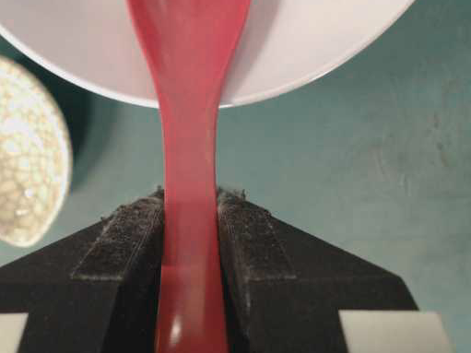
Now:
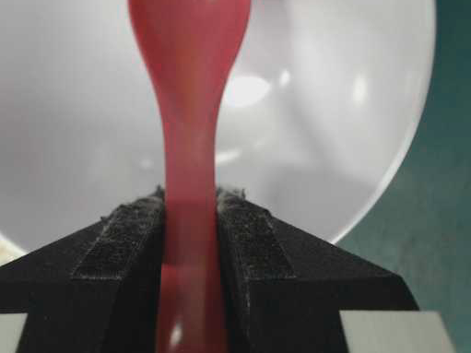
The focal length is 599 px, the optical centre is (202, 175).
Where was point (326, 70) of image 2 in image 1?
out of view
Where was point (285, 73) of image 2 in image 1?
out of view
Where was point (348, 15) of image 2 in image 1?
out of view
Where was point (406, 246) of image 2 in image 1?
[449, 87]
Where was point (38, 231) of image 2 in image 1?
[51, 40]
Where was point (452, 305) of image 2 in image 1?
out of view
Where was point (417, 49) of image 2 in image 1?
out of view
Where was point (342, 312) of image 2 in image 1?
on the gripper
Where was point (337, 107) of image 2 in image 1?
out of view
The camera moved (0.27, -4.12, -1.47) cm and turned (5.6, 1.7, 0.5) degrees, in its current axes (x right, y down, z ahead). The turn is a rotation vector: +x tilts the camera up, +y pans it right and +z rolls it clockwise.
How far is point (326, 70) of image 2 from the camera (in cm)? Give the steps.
Match in image 1: out of view, so can't triangulate
Depth ~ 19.5 cm
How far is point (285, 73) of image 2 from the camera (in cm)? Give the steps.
Match in image 1: out of view, so can't triangulate
Depth ~ 20.7 cm
